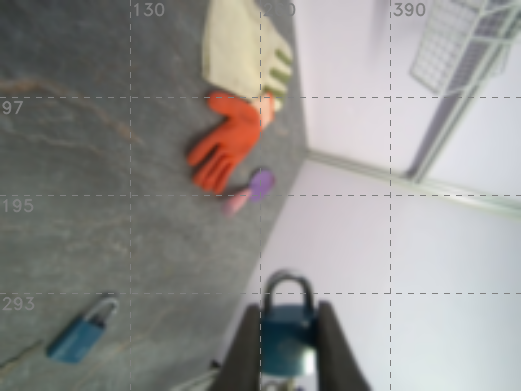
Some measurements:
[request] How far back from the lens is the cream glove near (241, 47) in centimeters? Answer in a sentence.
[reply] It's roughly 34.5 cm from the lens.
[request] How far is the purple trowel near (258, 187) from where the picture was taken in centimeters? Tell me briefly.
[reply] Estimated at 52.5 cm.
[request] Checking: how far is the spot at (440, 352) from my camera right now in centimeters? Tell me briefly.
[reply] About 51.9 cm from the camera.
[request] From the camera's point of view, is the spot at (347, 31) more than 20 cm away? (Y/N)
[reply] Y
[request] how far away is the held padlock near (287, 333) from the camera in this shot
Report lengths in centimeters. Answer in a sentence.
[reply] Its depth is about 8.7 cm.
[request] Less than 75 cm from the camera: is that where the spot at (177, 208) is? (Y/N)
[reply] Y
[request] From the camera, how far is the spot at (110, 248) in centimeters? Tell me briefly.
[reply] 27.1 cm or so.
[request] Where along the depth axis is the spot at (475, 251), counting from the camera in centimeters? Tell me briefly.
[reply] Looks like 58.4 cm.
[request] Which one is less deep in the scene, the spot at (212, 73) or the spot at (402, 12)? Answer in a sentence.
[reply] I'd say the spot at (212, 73).
